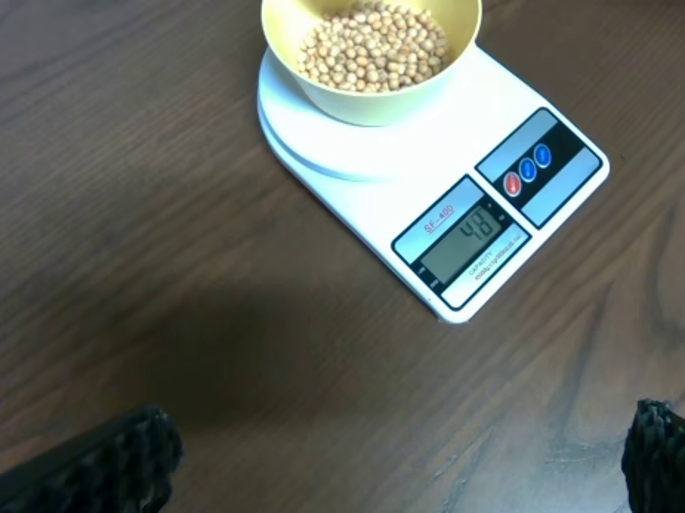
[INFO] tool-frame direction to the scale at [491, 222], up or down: down
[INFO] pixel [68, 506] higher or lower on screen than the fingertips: lower
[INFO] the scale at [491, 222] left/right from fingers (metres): right: 0.05
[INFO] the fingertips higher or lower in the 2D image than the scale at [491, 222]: lower
